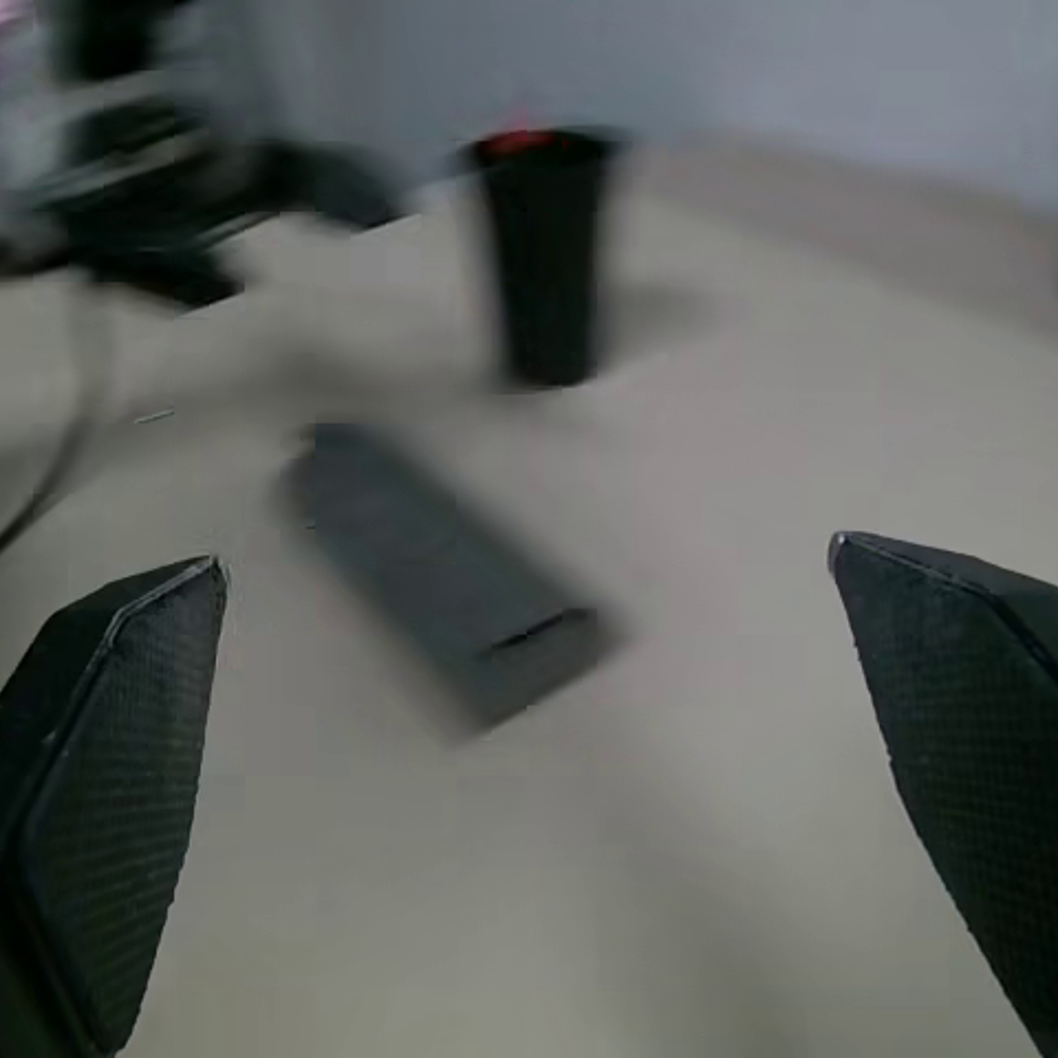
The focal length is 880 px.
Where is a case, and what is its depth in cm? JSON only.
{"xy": [446, 567], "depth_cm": 32.0}
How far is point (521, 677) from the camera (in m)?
0.287
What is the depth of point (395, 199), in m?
0.346
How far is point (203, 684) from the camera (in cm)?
9.1
